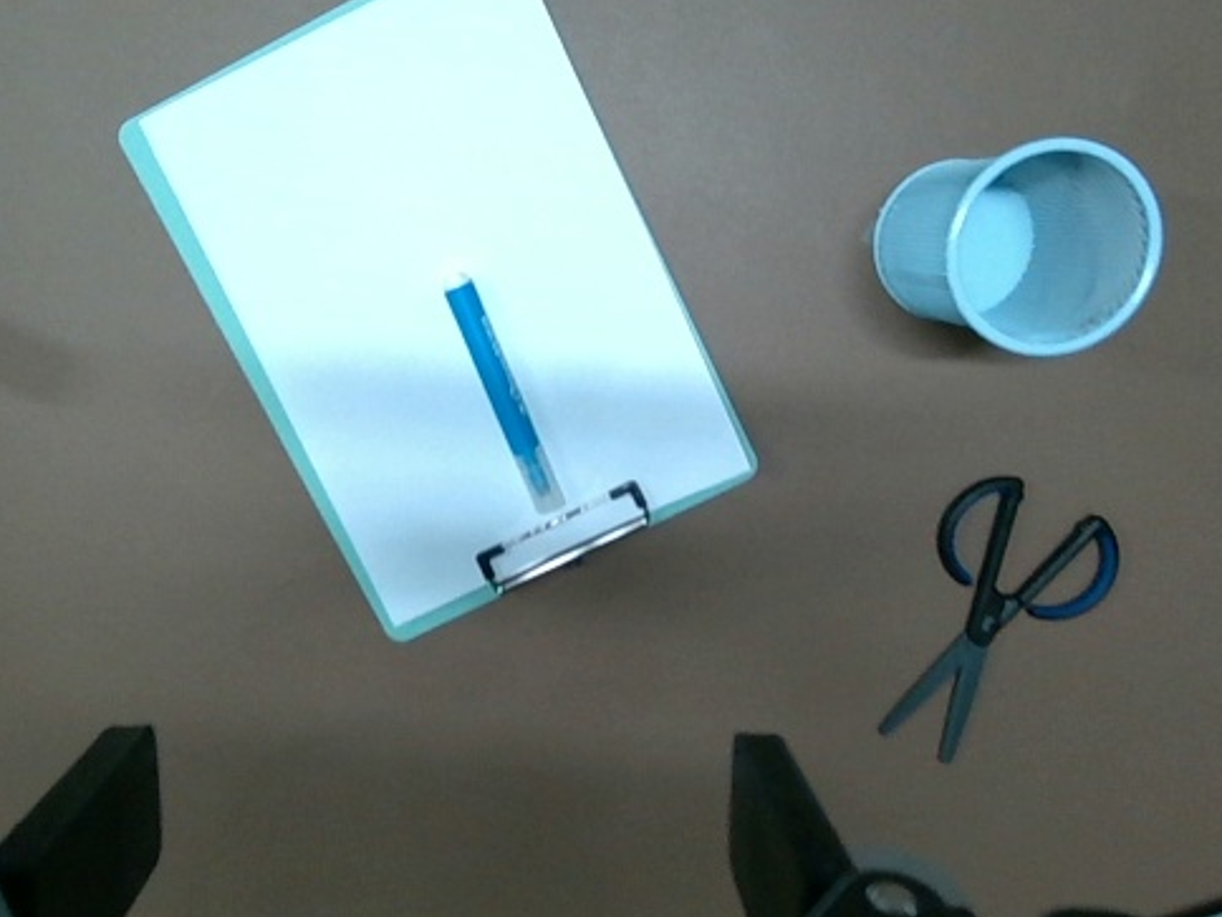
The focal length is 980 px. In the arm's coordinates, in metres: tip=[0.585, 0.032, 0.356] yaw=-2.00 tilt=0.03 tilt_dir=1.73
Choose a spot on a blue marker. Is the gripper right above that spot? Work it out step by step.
Blue marker: pixel (516, 423)
Going straight down, the gripper lands at: (508, 430)
Gap right in the picture ≈ 0.004 m
Gap up in the picture ≈ 0.003 m
Picture right, in the arm's axes = (cos(yaw), sin(yaw)) = (cos(-2.00), sin(-2.00)) = (-0.416, -0.909)
Picture up, in the arm's axes = (-sin(yaw), cos(yaw)) = (0.909, -0.416)
Move = gap right × picture right + gap up × picture up = 0.004 × (-0.416, -0.909) + 0.003 × (0.909, -0.416) = (0.001, -0.005) m
New position = tip + move = (0.585, 0.032) + (0.001, -0.005) = (0.586, 0.027) m
Length of the move = √(0.001² + (-0.005)²) = 0.005 m
Lined up (within 0.02 m)? 0.005 < 0.02, so yes
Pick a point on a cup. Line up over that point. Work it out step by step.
Cup: pixel (1031, 246)
Going straight down, the gripper lands at: (508, 430)
Gap right in the picture ≈ 0.264 m
Gap up in the picture ≈ 0.090 m
Picture right, in the arm's axes = (cos(yaw), sin(yaw)) = (cos(-2.00), sin(-2.00)) = (-0.416, -0.909)
Picture up, in the arm's axes = (-sin(yaw), cos(yaw)) = (0.909, -0.416)
Move = gap right × picture right + gap up × picture up = 0.264 × (-0.416, -0.909) + 0.090 × (0.909, -0.416) = (-0.028, -0.277) m
New position = tip + move = (0.585, 0.032) + (-0.028, -0.277) = (0.557, -0.245) m
Length of the move = √((-0.028)² + (-0.277)²) = 0.278 m
Already lined up (within 0.02 m)? 0.278 ≥ 0.02, so no
